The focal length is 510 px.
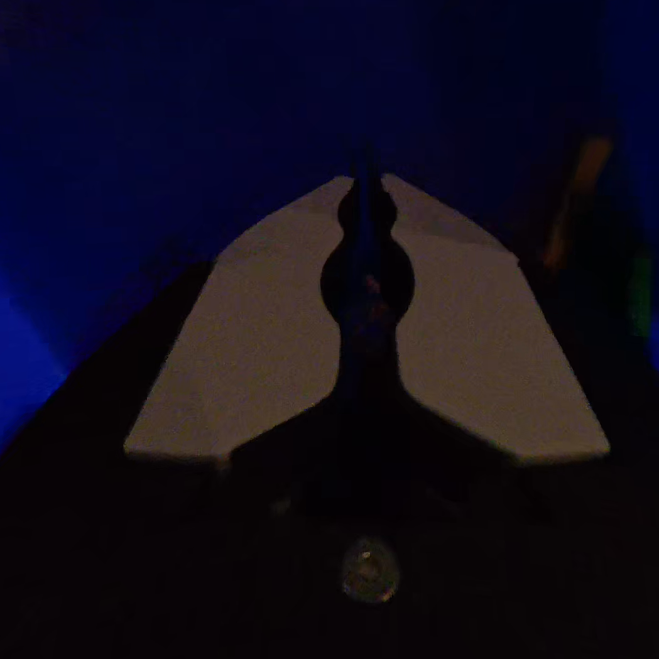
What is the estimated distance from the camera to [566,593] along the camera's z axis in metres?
0.05

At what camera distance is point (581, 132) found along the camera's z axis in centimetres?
13.4

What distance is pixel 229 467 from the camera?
0.07m

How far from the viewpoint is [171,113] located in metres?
0.12

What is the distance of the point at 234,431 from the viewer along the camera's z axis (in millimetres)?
71

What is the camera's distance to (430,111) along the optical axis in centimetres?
12.7

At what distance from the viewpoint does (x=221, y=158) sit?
5.09 inches
